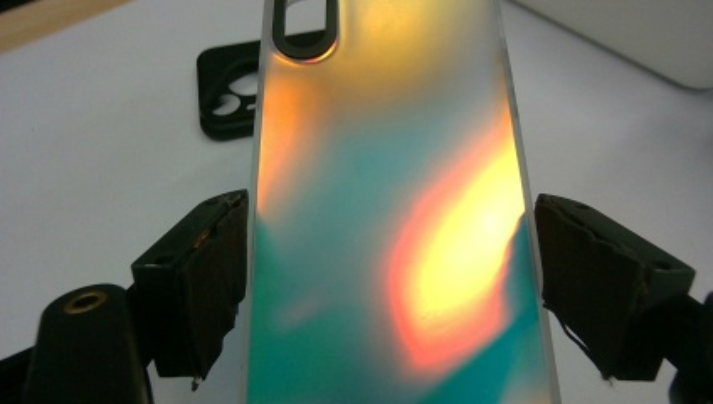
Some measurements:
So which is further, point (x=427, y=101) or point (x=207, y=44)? It's point (x=207, y=44).
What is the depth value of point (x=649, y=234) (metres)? It's about 0.18 m away.
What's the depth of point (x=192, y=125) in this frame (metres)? Roughly 0.22 m.
